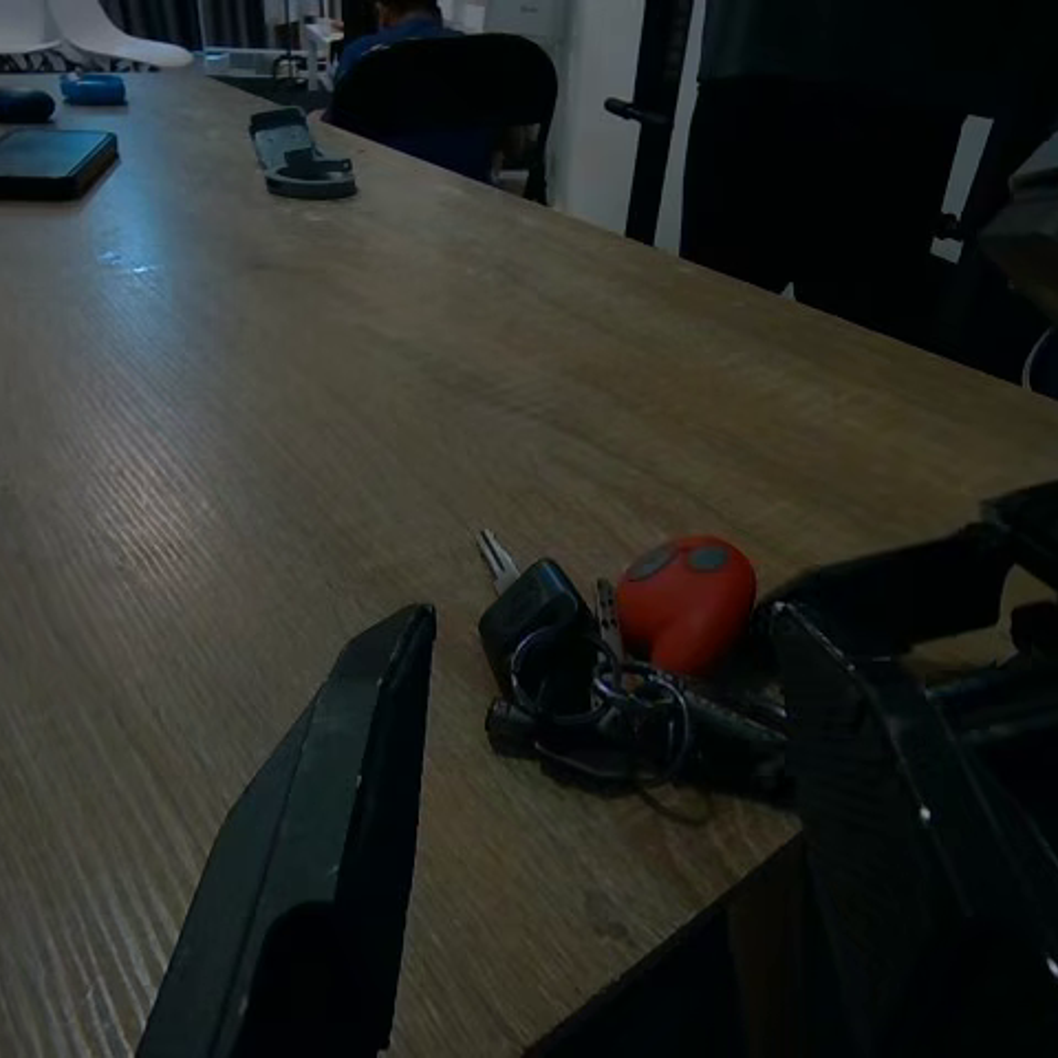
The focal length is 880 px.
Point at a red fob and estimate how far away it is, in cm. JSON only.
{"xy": [686, 594], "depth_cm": 24.5}
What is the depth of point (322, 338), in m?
0.423
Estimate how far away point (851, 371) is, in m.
0.452
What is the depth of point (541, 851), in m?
0.191
